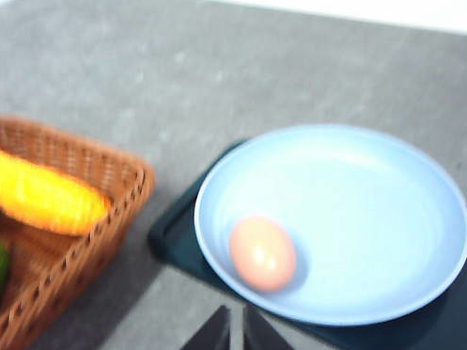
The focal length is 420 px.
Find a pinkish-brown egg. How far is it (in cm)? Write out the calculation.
Pixel: (262, 249)
Endpoints: (245, 218), (280, 288)
Apparent size = sqrt((280 - 245)^2 + (288 - 218)^2) = 78 px
True size: about 5.4 cm
Distance from the camera = focal length * true size / apparent size = 420 * 5.4 / 78 = 29.1 cm
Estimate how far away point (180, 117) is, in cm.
48.2
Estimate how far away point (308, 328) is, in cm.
28.0
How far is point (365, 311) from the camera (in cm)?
27.8
